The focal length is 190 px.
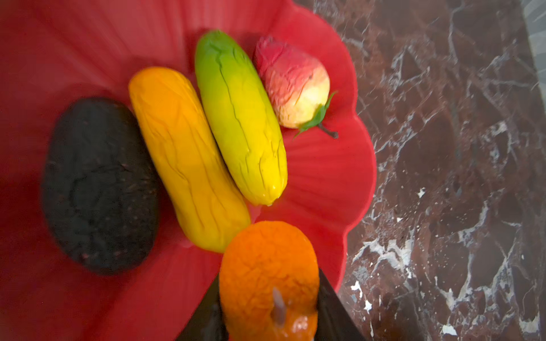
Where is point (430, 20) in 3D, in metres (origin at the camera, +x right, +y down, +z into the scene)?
(0.235, -0.206, 0.283)

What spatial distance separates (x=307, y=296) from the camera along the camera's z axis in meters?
0.071

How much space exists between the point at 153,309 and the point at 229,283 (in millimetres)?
85

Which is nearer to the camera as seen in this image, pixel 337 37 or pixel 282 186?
pixel 282 186

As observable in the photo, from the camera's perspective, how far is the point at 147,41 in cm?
12.8

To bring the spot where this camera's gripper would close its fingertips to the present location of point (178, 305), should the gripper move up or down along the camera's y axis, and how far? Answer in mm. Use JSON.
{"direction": "down", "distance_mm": 33}

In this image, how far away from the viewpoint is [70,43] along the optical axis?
10.5 cm

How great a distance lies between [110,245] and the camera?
3.59 inches

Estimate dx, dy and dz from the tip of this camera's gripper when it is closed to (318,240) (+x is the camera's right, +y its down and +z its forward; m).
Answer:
(0.037, 0.001, 0.056)

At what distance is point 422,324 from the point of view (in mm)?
220

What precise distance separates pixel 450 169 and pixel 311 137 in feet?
0.761

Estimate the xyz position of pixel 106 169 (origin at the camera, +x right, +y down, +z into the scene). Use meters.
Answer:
(-0.083, 0.000, 0.096)

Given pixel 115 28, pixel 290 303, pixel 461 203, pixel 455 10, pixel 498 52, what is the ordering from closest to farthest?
pixel 290 303, pixel 115 28, pixel 461 203, pixel 455 10, pixel 498 52

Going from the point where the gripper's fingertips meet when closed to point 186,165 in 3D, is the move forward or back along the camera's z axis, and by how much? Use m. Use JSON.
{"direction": "forward", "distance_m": 0.019}

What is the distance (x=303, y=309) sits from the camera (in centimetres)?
7.0

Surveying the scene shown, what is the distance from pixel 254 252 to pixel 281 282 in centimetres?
1.4

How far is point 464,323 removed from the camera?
0.801 ft

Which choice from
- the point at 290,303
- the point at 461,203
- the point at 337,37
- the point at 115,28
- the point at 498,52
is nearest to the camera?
the point at 290,303

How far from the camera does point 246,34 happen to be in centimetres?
14.7

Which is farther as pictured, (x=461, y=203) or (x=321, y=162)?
(x=461, y=203)

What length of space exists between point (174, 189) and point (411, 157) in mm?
268

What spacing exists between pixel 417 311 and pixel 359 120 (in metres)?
0.223

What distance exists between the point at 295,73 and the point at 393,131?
0.171 m

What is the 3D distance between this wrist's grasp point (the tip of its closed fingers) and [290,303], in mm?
27

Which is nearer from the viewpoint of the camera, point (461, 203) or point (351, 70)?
point (351, 70)

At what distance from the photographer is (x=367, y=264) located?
0.203m

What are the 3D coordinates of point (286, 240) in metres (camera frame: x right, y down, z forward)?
(0.006, 0.028, 0.081)
